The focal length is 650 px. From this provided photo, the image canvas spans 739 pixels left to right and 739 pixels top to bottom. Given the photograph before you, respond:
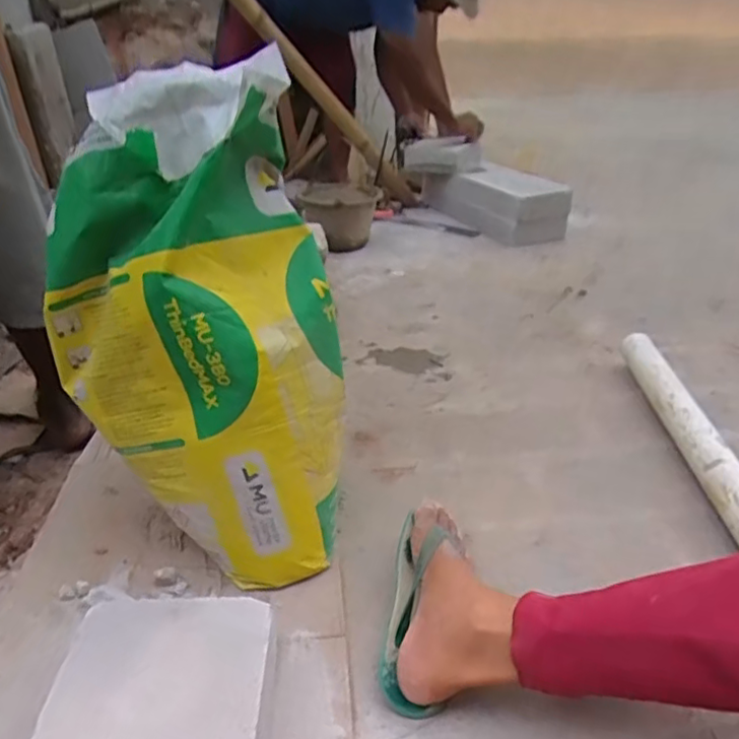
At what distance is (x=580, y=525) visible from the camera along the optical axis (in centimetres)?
84.5

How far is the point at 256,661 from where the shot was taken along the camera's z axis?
1.975ft

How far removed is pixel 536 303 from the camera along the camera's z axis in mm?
1483

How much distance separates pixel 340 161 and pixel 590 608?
1681mm

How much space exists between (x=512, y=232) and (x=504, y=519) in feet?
3.819

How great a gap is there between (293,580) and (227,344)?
0.950ft

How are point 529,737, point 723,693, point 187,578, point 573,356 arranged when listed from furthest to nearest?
point 573,356 > point 187,578 > point 529,737 > point 723,693

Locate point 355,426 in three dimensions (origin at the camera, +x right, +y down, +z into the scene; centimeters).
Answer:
(-2.2, 9.2, 103.8)

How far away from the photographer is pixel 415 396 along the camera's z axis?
44.33 inches

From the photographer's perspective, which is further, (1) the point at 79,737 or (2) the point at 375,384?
(2) the point at 375,384

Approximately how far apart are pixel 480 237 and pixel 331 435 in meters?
1.219

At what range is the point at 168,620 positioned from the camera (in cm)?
63.9

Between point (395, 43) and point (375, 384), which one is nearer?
point (375, 384)

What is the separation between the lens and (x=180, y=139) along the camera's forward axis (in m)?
0.683

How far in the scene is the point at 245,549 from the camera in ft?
2.429

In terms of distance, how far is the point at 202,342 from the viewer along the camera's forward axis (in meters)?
0.675

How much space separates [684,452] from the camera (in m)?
0.939

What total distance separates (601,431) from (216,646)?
0.681 m

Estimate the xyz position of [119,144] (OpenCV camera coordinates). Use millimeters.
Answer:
(-253, -227, 656)

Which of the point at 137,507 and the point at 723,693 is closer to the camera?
the point at 723,693

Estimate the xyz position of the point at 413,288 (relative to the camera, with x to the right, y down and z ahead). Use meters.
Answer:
(0.103, -0.188, 1.509)

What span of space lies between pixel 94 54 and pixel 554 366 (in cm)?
144.4

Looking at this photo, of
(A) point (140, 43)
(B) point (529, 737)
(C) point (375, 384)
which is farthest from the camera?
(A) point (140, 43)
